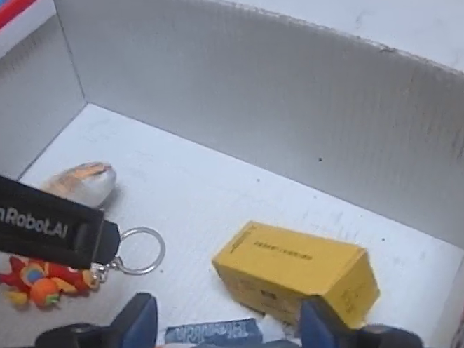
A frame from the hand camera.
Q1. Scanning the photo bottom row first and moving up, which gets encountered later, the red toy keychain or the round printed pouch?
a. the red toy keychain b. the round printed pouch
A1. b

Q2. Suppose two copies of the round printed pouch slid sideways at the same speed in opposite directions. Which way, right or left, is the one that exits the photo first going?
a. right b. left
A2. b

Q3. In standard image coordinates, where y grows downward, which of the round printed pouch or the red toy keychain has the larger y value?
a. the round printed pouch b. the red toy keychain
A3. b

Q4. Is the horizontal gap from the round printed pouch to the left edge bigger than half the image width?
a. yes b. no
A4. b

